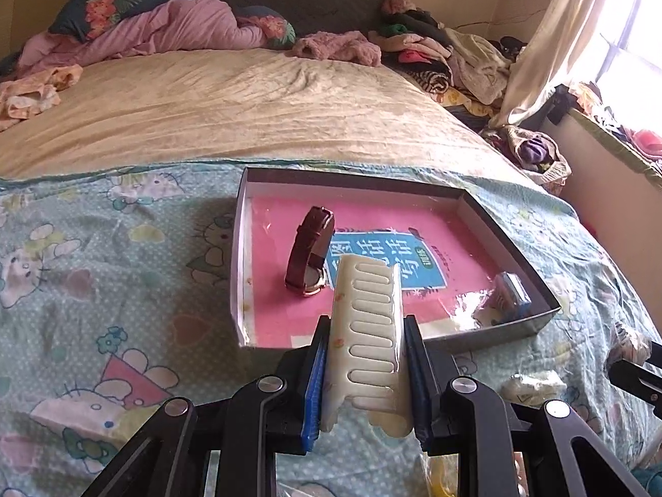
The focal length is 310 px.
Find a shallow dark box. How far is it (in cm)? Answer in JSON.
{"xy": [497, 232], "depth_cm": 36.7}
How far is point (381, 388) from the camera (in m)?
0.086
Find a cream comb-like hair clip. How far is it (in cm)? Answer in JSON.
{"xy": [366, 329], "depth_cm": 10.3}
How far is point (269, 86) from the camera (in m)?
0.693
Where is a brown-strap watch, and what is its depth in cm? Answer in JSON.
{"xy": [310, 258], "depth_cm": 23.5}
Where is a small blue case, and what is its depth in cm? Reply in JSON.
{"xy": [513, 293], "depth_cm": 28.0}
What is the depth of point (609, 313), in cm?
35.3
